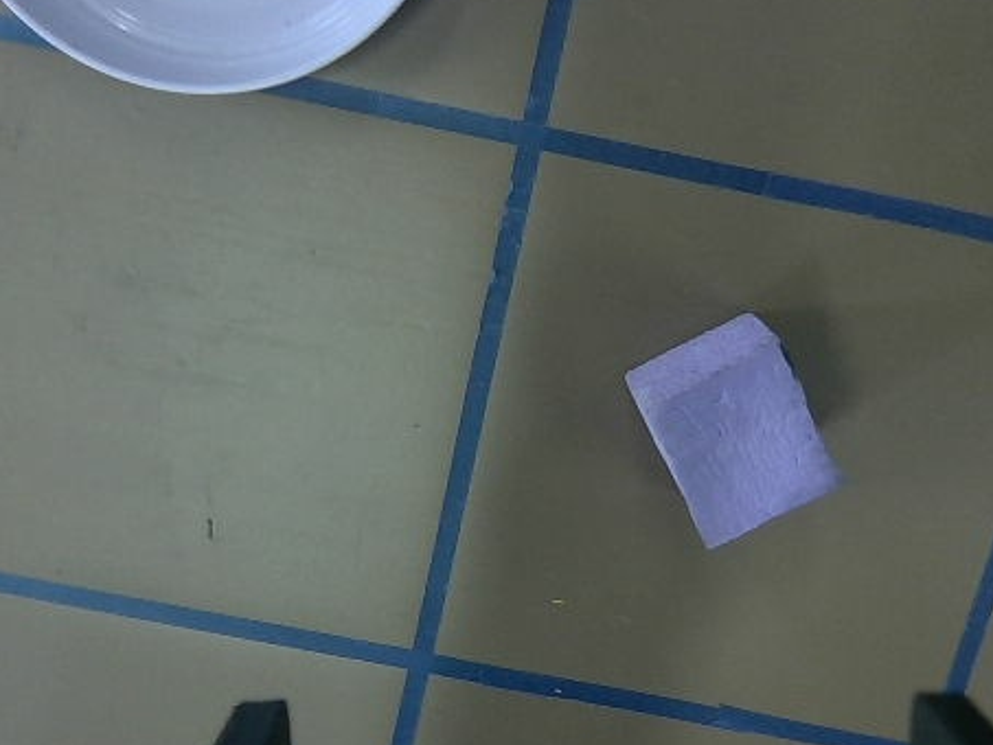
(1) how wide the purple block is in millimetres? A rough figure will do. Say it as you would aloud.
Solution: Fifty-five millimetres
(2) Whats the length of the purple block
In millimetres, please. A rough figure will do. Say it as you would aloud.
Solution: Seventy-eight millimetres
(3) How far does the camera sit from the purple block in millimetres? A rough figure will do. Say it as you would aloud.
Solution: Three hundred seventy-two millimetres
